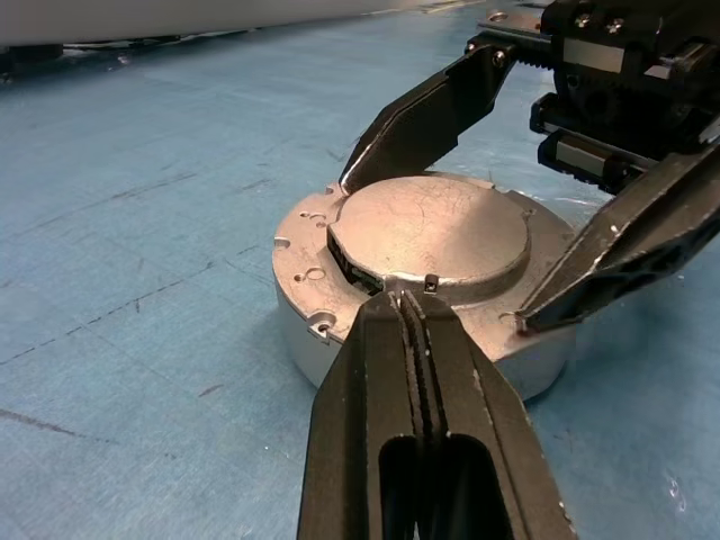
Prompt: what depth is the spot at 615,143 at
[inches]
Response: About 5.3 in.

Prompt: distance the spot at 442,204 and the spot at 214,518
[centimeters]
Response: About 10.4 cm.

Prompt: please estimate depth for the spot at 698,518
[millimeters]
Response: About 103 mm.

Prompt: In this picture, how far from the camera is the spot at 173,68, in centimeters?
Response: About 44.3 cm.

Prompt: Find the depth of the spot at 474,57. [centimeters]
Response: About 15.0 cm.

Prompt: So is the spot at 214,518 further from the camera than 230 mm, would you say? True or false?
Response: False.

